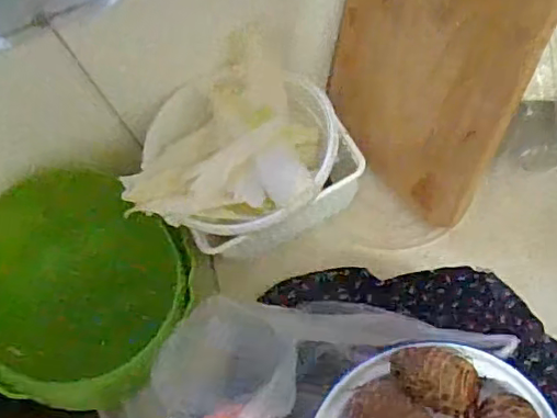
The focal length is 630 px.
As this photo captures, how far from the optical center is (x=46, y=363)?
1.978 feet

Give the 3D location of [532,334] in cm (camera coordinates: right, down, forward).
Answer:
(23.7, 11.7, 55.3)

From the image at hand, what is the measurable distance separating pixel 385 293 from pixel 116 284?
253 mm

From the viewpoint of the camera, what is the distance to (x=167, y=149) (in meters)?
0.609

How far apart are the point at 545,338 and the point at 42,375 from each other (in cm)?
45.3

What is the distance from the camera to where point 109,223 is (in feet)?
2.070

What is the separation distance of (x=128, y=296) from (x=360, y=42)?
32.4cm

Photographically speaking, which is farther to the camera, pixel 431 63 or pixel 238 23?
pixel 238 23

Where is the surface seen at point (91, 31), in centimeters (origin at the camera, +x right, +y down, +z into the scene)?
(-14.6, -14.3, 57.4)

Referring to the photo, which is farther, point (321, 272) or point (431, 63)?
point (321, 272)

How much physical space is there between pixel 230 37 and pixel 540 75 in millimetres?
278

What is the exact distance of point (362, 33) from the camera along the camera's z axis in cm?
59.4

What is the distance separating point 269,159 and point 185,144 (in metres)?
0.082

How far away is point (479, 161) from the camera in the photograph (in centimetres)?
54.8

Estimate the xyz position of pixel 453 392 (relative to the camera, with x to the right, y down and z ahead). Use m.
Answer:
(0.104, 0.110, 0.362)

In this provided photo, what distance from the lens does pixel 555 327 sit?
1.827 feet

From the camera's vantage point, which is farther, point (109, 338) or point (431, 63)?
point (109, 338)

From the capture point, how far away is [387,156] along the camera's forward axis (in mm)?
622

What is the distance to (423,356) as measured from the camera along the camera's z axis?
37.2 centimetres

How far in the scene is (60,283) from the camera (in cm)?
61.9

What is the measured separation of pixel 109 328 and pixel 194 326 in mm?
158
